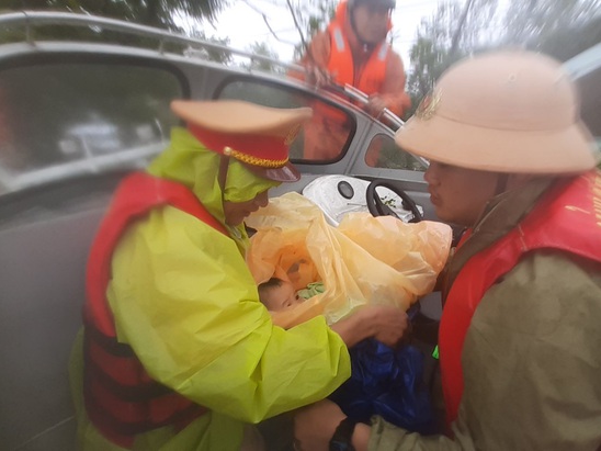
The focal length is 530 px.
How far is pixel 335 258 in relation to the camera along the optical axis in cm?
126

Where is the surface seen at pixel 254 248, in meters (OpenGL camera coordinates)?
(-0.11, -0.06, -1.32)

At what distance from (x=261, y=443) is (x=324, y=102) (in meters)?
0.81

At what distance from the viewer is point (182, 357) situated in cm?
87

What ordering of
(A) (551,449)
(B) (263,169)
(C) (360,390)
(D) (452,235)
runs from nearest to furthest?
(A) (551,449)
(B) (263,169)
(C) (360,390)
(D) (452,235)

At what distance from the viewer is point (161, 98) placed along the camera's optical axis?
2.78 feet

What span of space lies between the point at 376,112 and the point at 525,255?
0.64 metres

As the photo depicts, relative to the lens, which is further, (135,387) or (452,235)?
(452,235)

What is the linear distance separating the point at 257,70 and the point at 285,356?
507 mm

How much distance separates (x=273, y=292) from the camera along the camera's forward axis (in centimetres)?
125

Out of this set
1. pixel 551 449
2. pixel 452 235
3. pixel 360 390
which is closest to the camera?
pixel 551 449

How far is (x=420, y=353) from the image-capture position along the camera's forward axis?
3.93 feet

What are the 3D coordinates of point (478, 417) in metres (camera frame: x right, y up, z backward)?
(0.30, -0.33, -0.89)

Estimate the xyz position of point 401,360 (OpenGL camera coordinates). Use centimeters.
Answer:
(22, -30, -116)

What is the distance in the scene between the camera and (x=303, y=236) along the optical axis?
1.37 m

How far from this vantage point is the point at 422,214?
2063mm

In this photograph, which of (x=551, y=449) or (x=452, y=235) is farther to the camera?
(x=452, y=235)

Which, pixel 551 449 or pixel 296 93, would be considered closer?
pixel 551 449

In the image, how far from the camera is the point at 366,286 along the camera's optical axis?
123 cm

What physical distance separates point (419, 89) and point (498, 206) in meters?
0.29

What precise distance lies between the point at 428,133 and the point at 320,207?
741 millimetres

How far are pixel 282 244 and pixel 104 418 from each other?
22.0 inches

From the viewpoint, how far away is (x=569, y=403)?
0.78 metres
